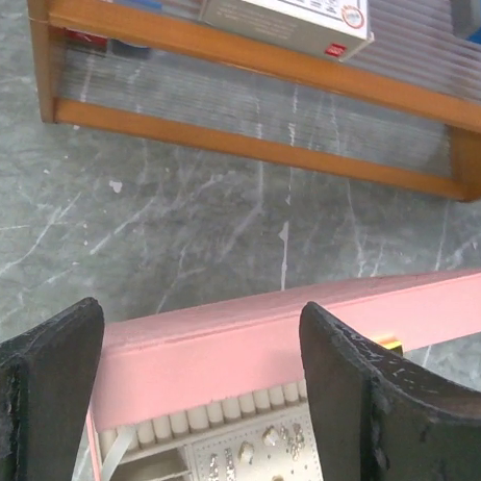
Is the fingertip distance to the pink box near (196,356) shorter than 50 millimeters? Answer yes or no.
yes
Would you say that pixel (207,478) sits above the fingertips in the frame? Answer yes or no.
no
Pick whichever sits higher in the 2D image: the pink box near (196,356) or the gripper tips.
the gripper tips
